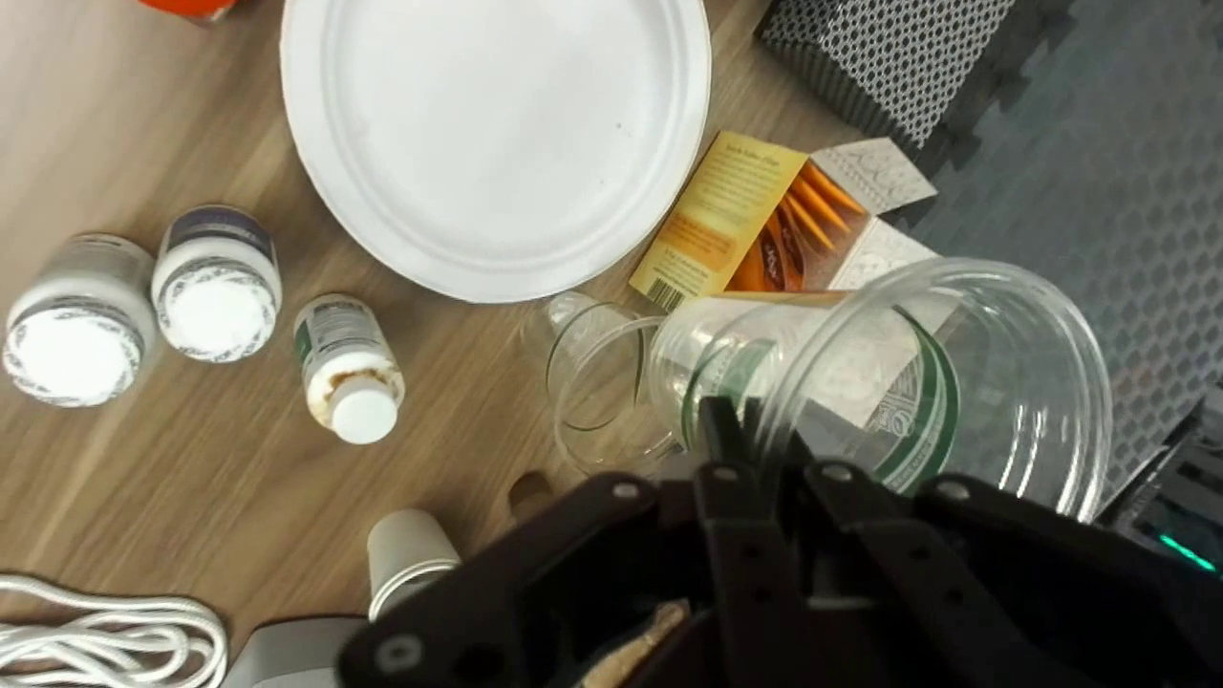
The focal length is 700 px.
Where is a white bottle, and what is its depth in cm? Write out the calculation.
Pixel: (350, 371)
Edges: (303, 379), (394, 358)
Span in the image = √((394 − 303)² + (379 − 358)²) = 93 px
True span ≈ 3.9 cm
Distance = focal length × true span ÷ span in the image = 700 × 3.9 ÷ 93 = 29.4 cm
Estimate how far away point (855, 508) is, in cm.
11.6
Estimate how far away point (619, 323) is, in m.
0.332
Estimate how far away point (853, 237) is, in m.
0.401
